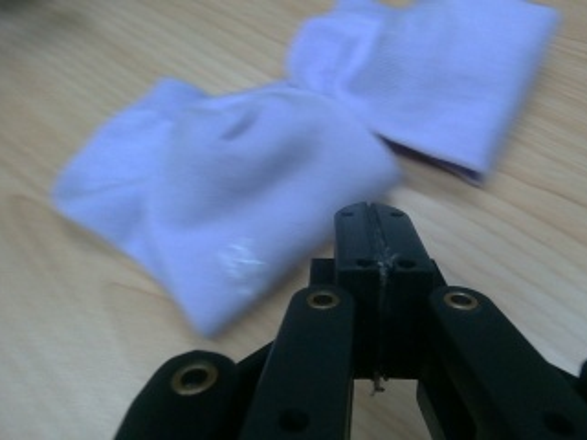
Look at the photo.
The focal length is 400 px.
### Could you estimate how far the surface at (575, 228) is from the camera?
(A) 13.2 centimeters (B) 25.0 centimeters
(A) 13.2 centimeters

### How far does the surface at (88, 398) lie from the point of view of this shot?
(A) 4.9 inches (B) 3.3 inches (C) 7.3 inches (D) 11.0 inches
(A) 4.9 inches

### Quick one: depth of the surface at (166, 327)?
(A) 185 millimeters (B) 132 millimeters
(B) 132 millimeters

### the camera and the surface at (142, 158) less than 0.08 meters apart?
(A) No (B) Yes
(A) No

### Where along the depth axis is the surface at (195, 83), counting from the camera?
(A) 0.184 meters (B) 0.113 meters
(A) 0.184 meters

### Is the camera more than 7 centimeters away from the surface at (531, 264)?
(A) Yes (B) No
(A) Yes

